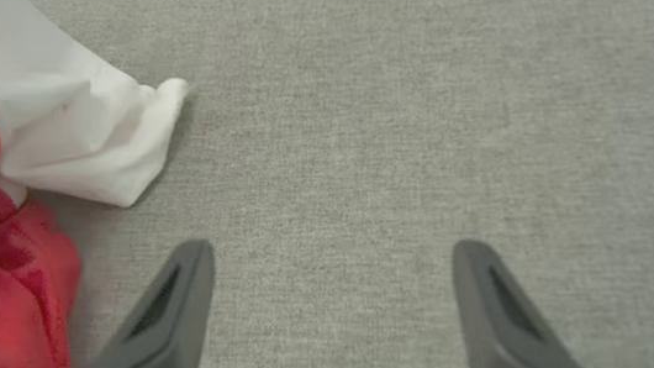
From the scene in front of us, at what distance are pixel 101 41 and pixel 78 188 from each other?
0.095 metres

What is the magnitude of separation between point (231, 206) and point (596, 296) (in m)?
0.114

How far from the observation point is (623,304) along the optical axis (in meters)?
0.164

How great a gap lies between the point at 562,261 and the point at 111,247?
141mm

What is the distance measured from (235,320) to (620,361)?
0.107 m

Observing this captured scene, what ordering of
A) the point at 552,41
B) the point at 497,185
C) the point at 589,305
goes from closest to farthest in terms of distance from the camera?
the point at 589,305
the point at 497,185
the point at 552,41

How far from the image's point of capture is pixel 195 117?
22.6cm

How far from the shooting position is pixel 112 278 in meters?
0.190

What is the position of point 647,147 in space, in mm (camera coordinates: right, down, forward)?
(101, -12, 191)

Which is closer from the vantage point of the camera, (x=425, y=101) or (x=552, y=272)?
(x=552, y=272)

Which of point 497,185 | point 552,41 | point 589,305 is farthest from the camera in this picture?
point 552,41

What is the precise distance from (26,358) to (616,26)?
22.3 cm

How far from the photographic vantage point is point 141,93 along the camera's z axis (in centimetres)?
21.1

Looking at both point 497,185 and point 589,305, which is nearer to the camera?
point 589,305

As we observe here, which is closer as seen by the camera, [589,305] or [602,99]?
[589,305]

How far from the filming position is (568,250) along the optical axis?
17.4 cm

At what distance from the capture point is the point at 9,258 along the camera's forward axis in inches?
6.84

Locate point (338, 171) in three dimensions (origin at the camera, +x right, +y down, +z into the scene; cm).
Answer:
(0.4, -0.4, 20.1)

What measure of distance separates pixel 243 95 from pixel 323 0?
0.060 metres

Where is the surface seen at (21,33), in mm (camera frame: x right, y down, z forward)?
(-88, -43, 174)

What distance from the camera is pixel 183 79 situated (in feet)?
0.789

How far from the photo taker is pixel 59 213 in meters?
0.209

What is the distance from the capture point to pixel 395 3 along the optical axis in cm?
25.0
